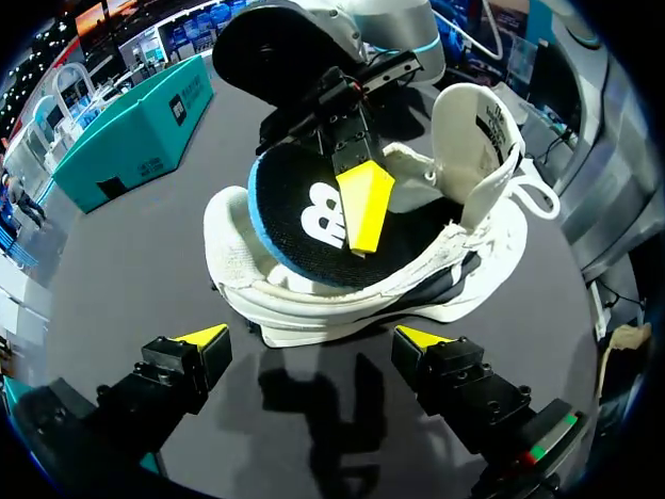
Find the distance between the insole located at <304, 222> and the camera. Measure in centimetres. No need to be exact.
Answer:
9 cm.
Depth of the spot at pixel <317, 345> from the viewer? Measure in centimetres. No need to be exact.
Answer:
17 cm.
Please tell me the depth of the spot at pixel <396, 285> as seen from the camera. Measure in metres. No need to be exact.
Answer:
0.10 m.
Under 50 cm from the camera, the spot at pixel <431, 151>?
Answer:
Yes.
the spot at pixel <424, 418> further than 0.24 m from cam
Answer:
No.
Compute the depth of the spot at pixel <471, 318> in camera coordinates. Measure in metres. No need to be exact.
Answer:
0.18 m.
